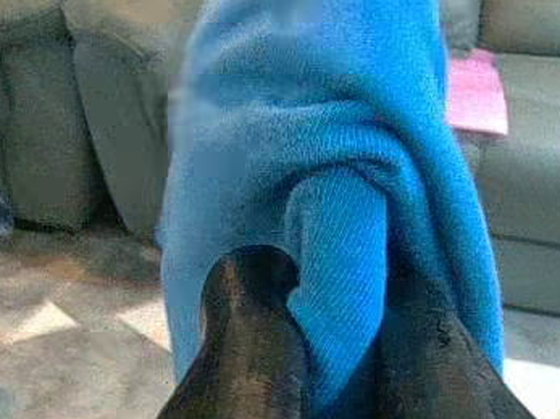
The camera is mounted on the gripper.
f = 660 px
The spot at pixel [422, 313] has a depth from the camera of 7.2 cm.
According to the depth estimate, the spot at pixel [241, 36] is 10.9 cm from the camera.
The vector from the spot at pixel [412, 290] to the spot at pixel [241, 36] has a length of 5.4 cm.
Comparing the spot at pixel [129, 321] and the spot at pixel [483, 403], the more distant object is the spot at pixel [129, 321].
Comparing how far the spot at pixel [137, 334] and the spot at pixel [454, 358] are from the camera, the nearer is the spot at pixel [454, 358].
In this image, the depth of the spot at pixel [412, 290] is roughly 7.7 cm.
